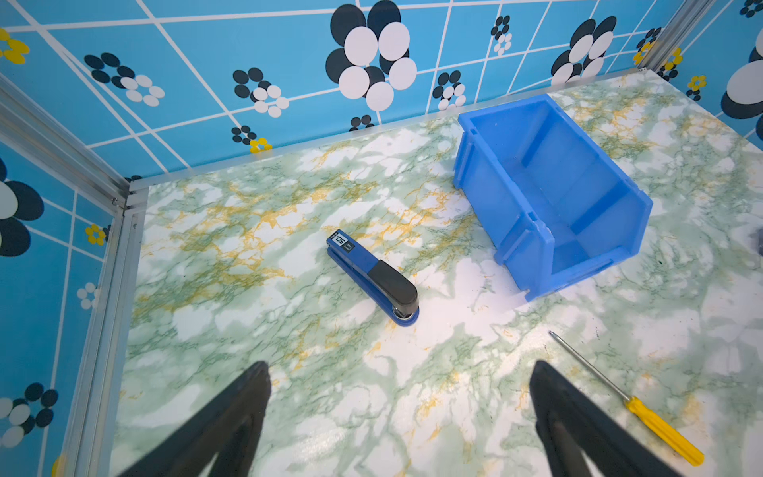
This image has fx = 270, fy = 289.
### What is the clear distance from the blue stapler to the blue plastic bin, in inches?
~5.0 inches

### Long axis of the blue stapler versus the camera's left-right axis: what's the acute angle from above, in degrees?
~41°

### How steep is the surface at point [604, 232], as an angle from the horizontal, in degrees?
~89°

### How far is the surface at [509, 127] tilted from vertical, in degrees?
~3°

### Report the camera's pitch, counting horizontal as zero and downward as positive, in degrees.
~62°

